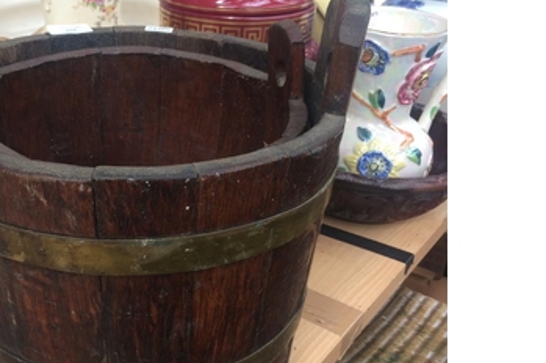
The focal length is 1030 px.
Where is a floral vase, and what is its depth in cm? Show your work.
Location: (393, 96)
Edges: (377, 177), (410, 10)
Span in the image = √((410 - 377)² + (177 - 10)²) = 170 px
Real span ≈ 20.5 cm
Distance = focal length · real span / span in the image = 1030 · 20.5 / 170 = 124.2 cm
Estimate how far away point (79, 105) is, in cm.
114.3
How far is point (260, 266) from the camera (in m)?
0.92
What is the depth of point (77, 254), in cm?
87.7
